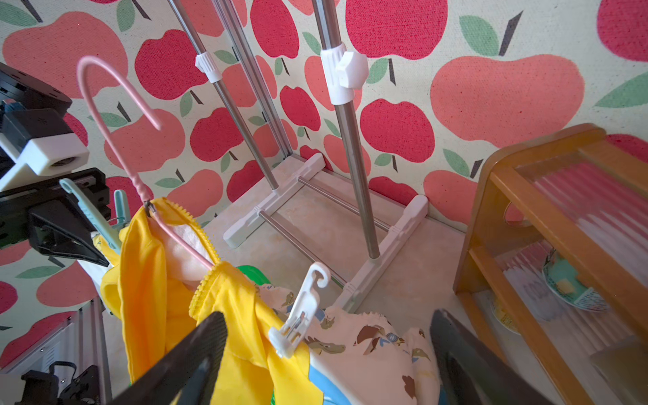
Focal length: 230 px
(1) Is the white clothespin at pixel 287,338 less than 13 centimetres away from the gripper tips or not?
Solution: yes
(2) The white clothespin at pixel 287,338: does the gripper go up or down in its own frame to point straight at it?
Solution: down
